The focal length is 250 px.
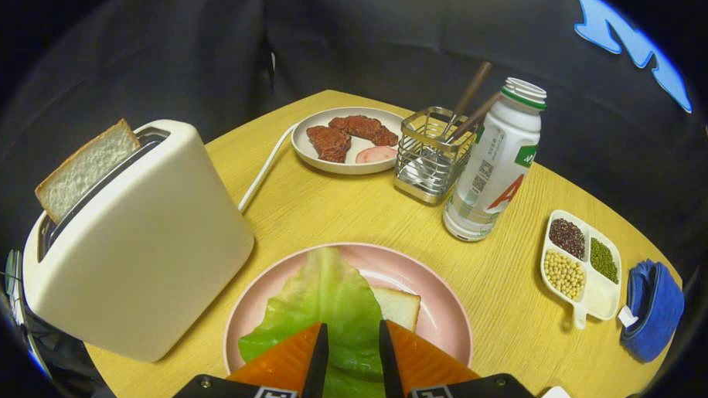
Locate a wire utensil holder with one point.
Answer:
(428, 156)

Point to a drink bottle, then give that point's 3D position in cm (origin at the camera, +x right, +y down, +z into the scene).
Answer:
(492, 161), at (11.5, -3.8, 18.2)

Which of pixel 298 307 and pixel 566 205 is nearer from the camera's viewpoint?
pixel 298 307

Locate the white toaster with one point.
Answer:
(141, 246)

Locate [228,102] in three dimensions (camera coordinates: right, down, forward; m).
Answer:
(-0.420, -0.384, 0.702)

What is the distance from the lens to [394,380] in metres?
0.069

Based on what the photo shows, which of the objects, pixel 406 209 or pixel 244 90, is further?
pixel 244 90

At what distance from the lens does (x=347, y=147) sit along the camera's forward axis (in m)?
0.393

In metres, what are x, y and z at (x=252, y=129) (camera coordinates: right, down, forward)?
(-0.212, -0.172, 0.475)

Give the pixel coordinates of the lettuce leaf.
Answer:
(326, 304)

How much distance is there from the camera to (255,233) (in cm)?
26.9

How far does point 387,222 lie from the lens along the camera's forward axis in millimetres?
284

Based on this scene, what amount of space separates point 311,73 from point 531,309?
2.751 feet

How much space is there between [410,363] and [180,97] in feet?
2.829

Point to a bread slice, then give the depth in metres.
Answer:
(399,307), 0.169 metres

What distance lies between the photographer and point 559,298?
18.6 cm

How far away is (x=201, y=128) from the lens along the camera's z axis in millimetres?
681

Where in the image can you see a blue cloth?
(655, 308)

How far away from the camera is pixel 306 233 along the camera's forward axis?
27.1cm

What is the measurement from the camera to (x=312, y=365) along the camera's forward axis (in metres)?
0.081

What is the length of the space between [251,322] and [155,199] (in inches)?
5.43

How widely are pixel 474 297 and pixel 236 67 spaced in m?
0.905
